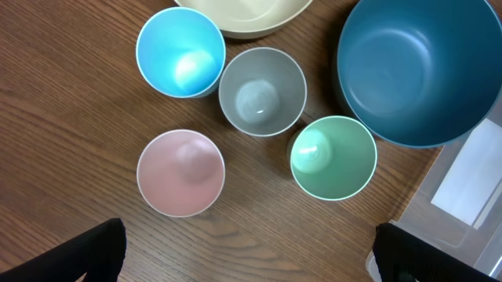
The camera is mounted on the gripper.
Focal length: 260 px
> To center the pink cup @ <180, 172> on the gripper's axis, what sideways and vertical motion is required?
left: 3.2 in, down: 3.5 in
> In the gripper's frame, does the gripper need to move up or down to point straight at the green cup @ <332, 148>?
down
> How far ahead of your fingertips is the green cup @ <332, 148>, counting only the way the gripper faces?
7.8 in
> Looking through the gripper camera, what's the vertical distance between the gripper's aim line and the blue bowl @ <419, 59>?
up: 1.1 in
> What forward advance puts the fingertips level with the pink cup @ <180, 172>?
6.9 in
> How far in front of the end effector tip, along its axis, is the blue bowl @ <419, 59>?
9.8 in
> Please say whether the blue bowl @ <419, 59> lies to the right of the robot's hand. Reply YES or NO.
YES
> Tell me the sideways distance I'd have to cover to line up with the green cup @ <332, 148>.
right: 3.7 in
